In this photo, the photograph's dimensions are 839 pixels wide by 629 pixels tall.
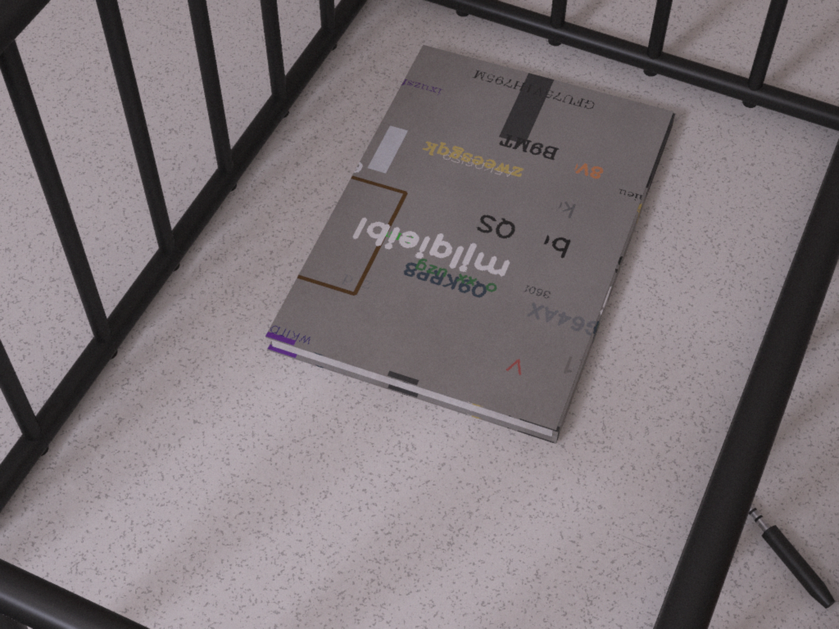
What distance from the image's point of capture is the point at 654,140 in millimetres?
604

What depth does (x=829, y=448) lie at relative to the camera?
52.3 centimetres

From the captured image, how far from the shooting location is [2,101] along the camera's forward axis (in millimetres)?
631

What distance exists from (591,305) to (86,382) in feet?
0.681

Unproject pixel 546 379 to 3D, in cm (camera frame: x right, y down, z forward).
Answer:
(5.1, 2.6, 52.9)

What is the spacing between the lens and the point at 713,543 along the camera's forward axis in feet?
0.982

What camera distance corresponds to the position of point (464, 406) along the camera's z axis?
20.91 inches

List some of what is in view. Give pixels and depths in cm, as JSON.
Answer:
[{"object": "plug", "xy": [793, 560], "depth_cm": 48.8}]

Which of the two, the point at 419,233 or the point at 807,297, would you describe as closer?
the point at 807,297

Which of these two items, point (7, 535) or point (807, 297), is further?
point (7, 535)

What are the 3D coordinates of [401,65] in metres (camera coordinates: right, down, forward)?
(-0.009, -0.121, 0.646)

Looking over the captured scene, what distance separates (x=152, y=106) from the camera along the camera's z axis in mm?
630

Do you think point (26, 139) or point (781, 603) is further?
point (781, 603)

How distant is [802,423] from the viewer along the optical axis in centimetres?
53.0

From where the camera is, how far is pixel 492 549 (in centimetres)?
49.8

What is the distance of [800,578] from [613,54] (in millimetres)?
274

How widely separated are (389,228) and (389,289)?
33 millimetres

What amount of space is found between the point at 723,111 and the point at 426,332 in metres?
0.196
